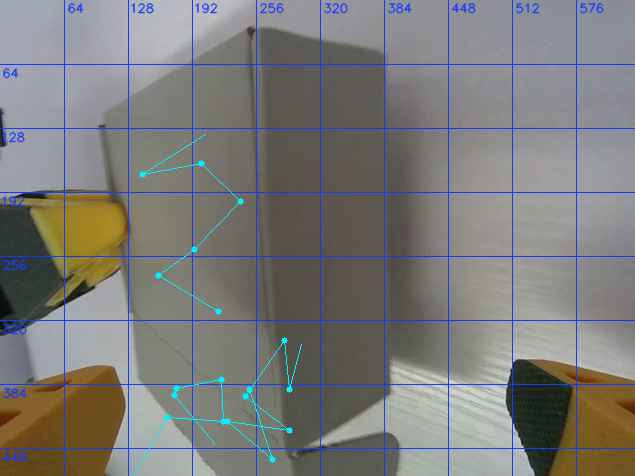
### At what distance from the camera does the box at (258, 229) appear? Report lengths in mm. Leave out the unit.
87

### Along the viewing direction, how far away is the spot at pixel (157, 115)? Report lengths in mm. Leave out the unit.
125

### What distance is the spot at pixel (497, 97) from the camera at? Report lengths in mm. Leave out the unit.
106

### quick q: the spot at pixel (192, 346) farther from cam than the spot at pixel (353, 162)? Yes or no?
yes

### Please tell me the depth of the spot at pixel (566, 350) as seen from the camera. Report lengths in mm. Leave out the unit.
106

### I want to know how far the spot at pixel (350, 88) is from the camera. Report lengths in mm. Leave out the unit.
94

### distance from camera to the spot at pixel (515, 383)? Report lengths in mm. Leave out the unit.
93

